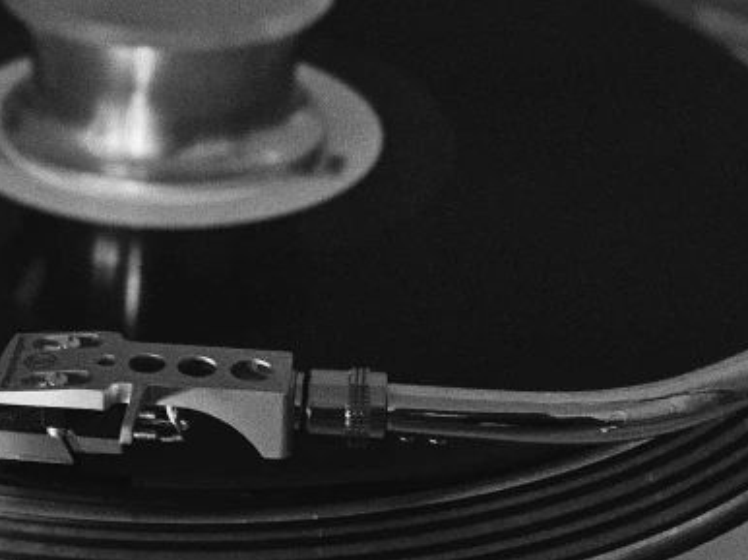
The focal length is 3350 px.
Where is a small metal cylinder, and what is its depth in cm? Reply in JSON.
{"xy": [159, 45], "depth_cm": 71.8}
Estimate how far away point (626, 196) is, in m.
0.726
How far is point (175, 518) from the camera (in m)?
0.624
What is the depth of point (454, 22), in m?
0.805
